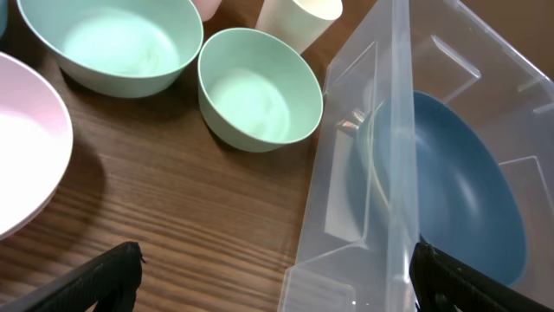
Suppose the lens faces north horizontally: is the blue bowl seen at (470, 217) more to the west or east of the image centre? east
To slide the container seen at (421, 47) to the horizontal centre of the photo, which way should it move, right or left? left
